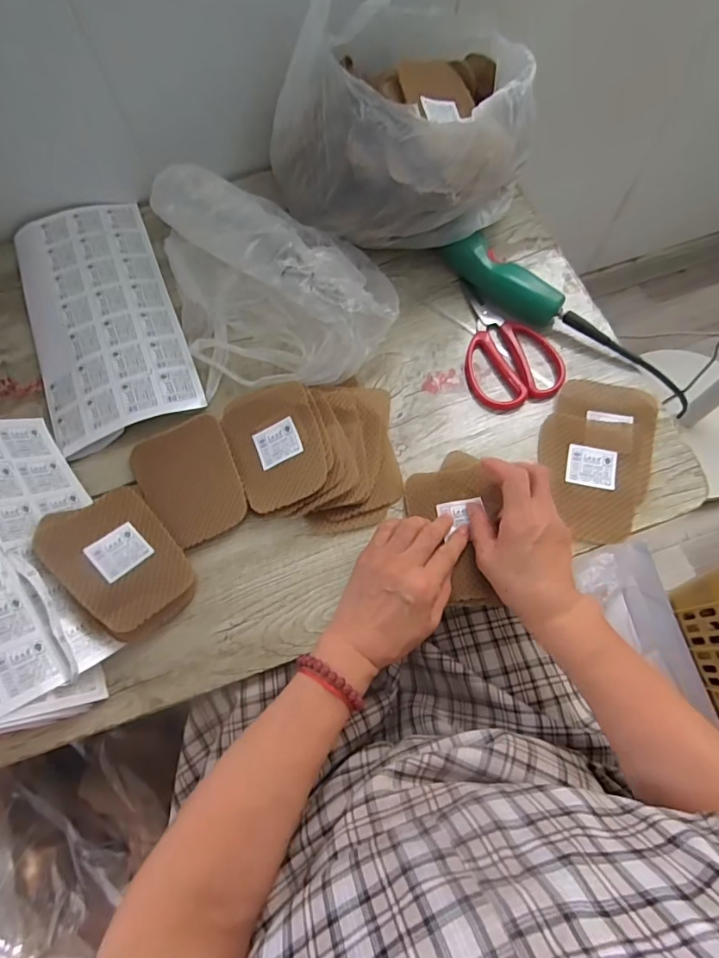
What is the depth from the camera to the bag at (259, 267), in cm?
53.3
